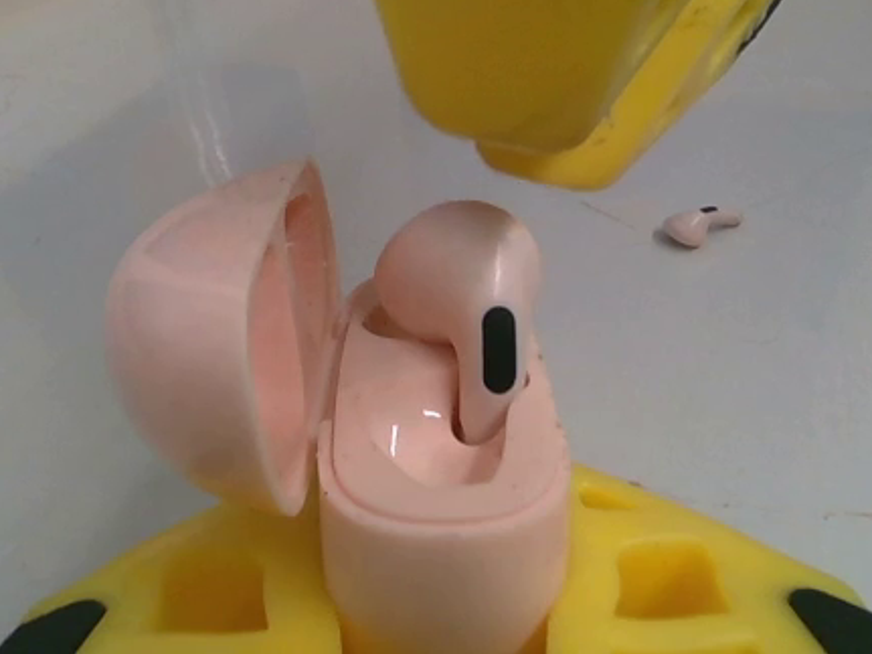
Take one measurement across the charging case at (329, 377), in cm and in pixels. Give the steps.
True size ≈ 4.5 cm
Edges: (181, 209), (543, 621)
Size in the image = √((543 − 181)² + (621 − 209)²) = 548 px
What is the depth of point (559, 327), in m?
0.270
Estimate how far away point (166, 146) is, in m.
0.411
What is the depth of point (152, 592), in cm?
6.4
